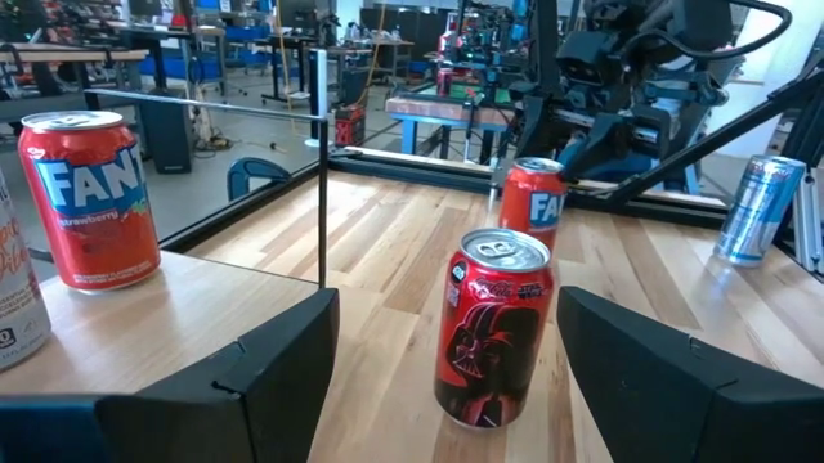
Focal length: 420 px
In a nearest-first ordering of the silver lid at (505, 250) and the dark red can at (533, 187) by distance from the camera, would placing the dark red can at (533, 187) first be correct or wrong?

wrong

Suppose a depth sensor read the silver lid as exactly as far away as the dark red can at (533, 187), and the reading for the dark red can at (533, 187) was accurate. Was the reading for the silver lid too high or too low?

too high

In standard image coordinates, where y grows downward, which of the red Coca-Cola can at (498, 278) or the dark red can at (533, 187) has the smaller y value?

the dark red can

